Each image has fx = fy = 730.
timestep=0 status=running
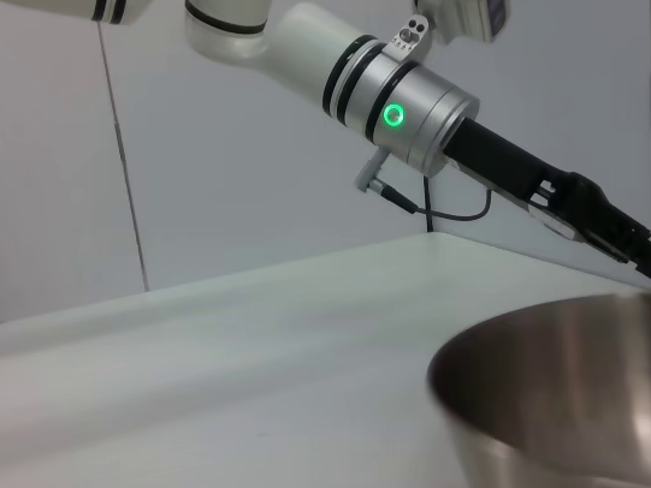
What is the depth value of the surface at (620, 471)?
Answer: 39.2 cm
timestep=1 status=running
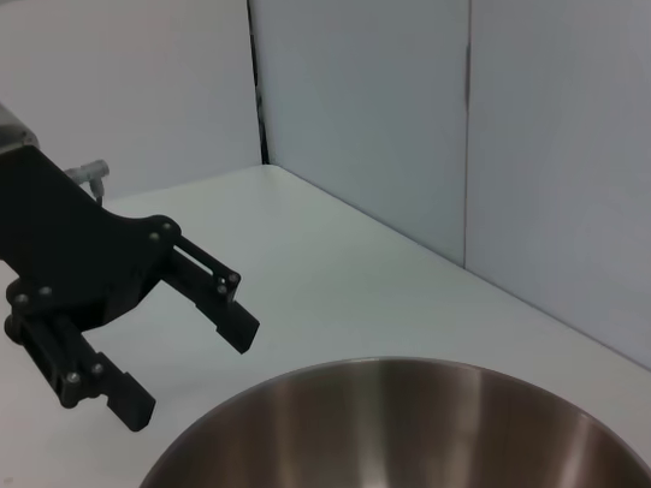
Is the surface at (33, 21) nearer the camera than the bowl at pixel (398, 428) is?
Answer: no
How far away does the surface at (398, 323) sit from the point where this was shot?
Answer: 60.0 cm
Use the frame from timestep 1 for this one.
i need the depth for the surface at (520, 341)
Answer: 56.8 cm
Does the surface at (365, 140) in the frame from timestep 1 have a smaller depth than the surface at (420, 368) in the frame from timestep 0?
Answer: no
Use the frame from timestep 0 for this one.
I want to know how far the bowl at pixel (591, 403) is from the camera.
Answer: 40.6 cm
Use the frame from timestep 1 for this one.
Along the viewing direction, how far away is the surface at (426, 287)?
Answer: 65.3 cm
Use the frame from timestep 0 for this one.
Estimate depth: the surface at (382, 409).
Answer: 52.2 cm
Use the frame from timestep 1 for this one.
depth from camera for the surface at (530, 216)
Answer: 58.4 cm
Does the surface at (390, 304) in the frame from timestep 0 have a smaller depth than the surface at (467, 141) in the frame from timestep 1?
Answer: no
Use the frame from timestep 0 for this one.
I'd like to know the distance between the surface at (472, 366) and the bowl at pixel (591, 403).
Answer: 7.5 cm
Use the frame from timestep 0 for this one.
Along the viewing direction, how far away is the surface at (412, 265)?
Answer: 89.3 cm
